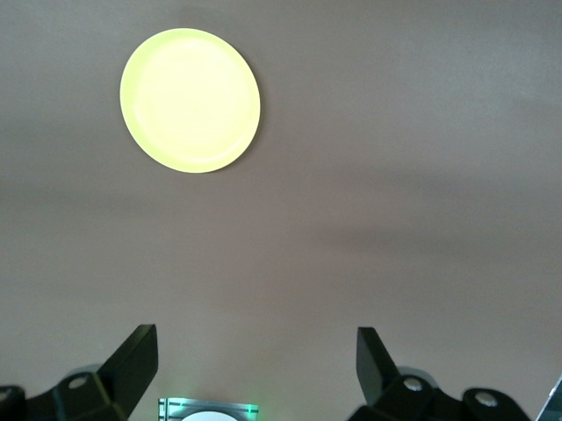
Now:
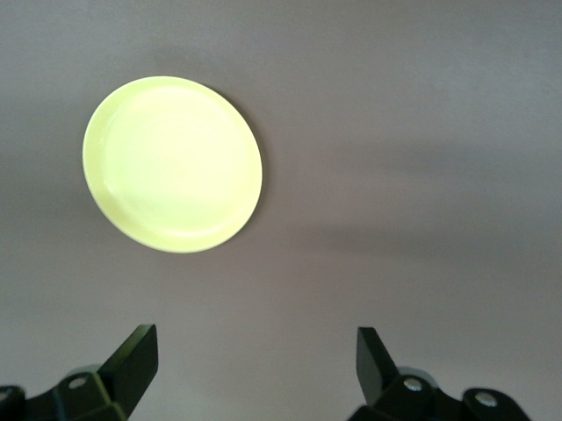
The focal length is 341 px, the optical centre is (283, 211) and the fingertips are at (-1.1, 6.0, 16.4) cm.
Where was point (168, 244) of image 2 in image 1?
[179, 166]
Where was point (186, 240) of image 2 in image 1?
[193, 165]
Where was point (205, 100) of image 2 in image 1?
[218, 50]
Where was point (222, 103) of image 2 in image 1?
[232, 52]
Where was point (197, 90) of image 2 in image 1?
[213, 42]
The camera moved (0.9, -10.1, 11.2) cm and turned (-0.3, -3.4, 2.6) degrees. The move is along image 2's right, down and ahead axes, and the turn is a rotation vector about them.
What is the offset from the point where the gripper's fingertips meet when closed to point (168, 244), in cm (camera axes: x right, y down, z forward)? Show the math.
Match in image 1: (179, 166)
Lens distortion: small
Without the rotation = (179, 166) rotated by (0.3, 3.4, -2.6) degrees = (199, 169)
Shift in y = 169 - 244 = -75 px
Pixels from centre = 169 - 211 = -42 px
Depth = (focal length * move down - pixels from centre * move ahead) / shift = (341 * (-10.1) - (-42) * 11.2) / (-75) = (-3444.1 - (-470.4)) / (-75) = -2973.7 / (-75) = 39.6 cm
Right of the camera = (x - centre x) * depth / focal length = (168 - 283) * 39.6 / 341 = -13.4 cm
Down from the camera = (y - centre y) * depth / focal length = (244 - 211) * 39.6 / 341 = 3.8 cm
From the fingertips = (right, down, depth) - fingertips = (-13.4, 3.8, 39.6) - (-1.1, 6.0, 16.4) = (-12.3, -2.2, 23.2) cm
Between the fingers? no
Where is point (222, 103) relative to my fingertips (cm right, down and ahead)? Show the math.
Match in image 1: (232, 52)
Lens distortion: small
Without the rotation = (232, 52) rotated by (0.3, 3.4, -2.6) degrees = (245, 53)
Shift in y = 53 - 103 = -50 px
Pixels from centre = 53 - 211 = -158 px
Depth = (focal length * move down - pixels from centre * move ahead) / shift = (341 * (-10.1) - (-158) * 11.2) / (-50) = (-3444.1 - (-1769.6)) / (-50) = -1674.5 / (-50) = 33.5 cm
Right of the camera = (x - centre x) * depth / focal length = (222 - 283) * 33.5 / 341 = -6.0 cm
Down from the camera = (y - centre y) * depth / focal length = (103 - 211) * 33.5 / 341 = -10.6 cm
From the fingertips = (right, down, depth) - fingertips = (-6.0, -10.6, 33.5) - (-1.1, 6.0, 16.4) = (-4.9, -16.6, 17.1) cm
Between the fingers? no
